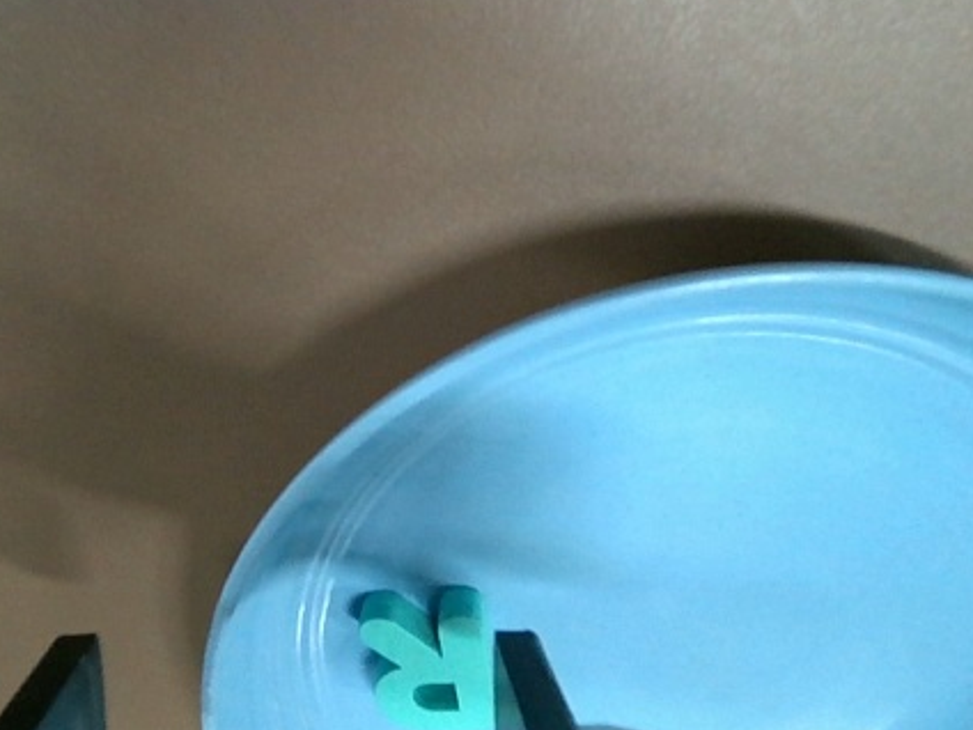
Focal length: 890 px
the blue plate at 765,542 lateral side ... Right
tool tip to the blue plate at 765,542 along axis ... 0.4 in
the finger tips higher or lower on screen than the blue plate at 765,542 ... Lower
